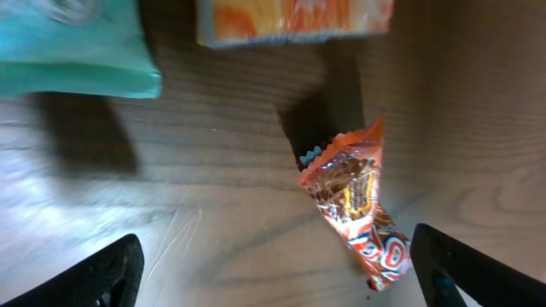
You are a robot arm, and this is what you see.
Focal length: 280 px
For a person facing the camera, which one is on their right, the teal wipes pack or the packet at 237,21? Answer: The teal wipes pack
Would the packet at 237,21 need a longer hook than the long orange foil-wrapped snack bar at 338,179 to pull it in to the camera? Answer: No
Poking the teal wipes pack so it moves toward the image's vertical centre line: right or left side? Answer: Left
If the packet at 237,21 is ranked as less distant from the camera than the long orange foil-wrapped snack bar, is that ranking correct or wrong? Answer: Correct
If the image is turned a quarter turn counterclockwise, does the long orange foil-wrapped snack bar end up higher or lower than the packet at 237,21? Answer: Higher
